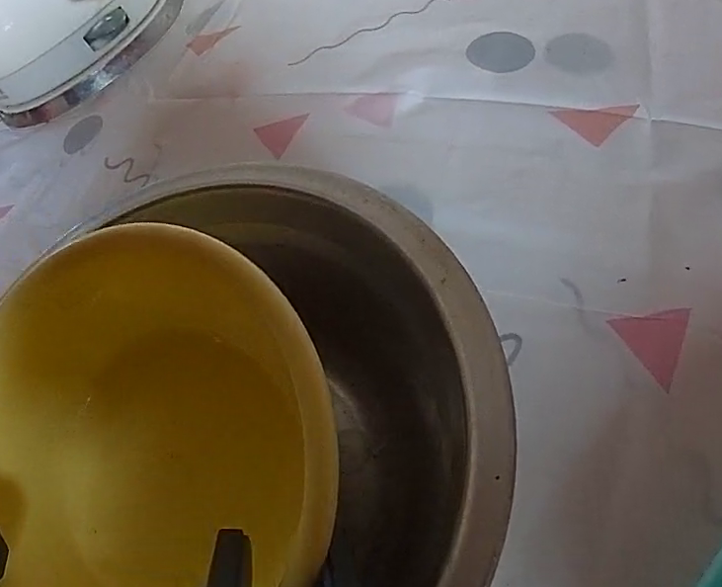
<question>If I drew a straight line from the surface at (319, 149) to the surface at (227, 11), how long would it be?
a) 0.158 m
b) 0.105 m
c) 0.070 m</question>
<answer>a)</answer>
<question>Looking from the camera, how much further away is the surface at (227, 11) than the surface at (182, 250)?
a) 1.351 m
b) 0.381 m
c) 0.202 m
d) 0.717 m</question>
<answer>c)</answer>
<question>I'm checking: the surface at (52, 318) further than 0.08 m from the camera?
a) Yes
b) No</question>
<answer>a)</answer>
